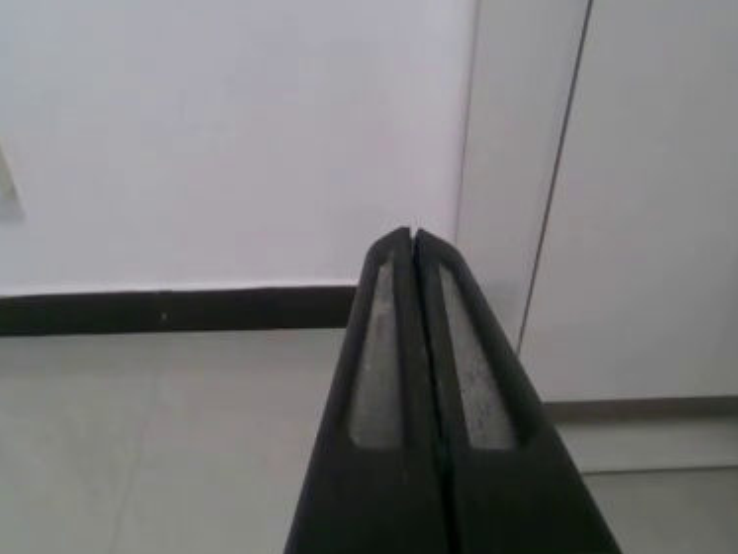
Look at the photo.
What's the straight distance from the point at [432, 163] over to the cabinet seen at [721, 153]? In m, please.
~0.333 meters
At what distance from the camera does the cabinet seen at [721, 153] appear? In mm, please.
~470 millimeters
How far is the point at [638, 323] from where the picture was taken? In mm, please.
~572 millimeters
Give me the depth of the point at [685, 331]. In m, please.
~0.585 meters
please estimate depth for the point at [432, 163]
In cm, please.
~74.3 centimeters
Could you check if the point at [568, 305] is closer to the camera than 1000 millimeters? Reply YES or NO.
YES
